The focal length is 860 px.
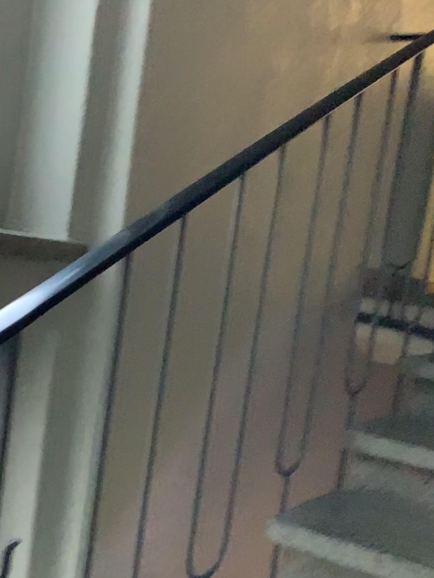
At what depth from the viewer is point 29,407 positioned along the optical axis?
177 centimetres

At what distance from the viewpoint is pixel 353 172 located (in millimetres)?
2879

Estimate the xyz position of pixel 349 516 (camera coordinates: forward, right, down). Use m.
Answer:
(1.92, 0.30, 0.51)

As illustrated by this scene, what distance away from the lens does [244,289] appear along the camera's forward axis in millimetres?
2268

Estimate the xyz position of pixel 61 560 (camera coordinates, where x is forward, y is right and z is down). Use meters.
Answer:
(1.45, -0.27, 0.47)

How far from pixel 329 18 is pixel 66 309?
4.62 ft

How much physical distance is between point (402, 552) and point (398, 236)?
223 centimetres

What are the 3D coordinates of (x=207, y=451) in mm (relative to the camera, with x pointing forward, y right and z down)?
(2303, -25, 438)

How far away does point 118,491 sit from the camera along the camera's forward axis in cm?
190

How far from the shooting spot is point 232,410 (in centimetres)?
243

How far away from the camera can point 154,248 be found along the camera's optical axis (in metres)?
1.91

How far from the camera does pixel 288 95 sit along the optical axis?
2444 millimetres

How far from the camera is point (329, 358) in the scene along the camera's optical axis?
3.11 meters

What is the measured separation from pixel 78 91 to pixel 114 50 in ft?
0.37

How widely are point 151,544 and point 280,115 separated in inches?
47.5

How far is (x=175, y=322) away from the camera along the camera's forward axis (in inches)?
79.1
